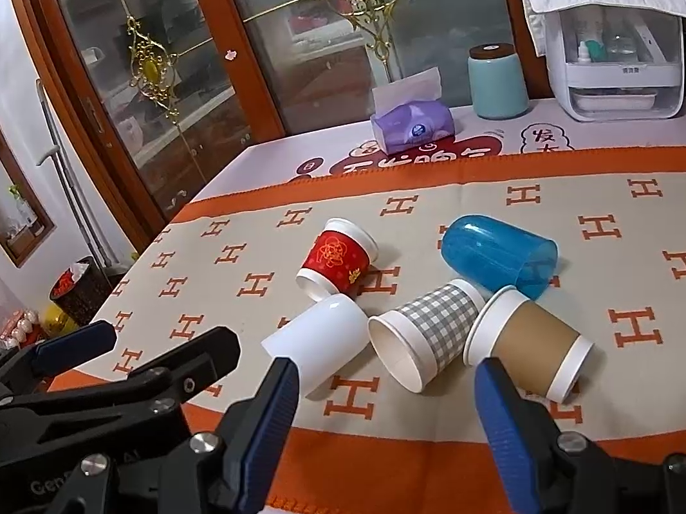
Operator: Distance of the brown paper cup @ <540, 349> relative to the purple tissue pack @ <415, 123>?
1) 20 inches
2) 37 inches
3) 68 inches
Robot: 1)
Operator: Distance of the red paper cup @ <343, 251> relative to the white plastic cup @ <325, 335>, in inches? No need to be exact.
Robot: 4 inches
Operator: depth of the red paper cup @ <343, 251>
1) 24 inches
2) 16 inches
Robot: 2)
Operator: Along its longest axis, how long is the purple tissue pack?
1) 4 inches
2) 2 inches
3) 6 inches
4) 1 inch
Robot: 3)
